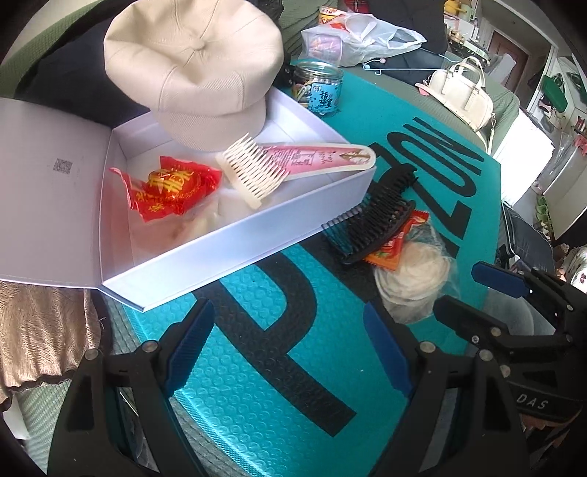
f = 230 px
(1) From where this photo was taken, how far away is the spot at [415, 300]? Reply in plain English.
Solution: Approximately 158 mm.
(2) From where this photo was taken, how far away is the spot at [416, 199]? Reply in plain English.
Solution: Approximately 243 mm.
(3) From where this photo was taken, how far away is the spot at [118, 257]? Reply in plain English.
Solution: Approximately 141 mm.
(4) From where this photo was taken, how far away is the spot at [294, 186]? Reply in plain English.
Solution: Approximately 230 mm.
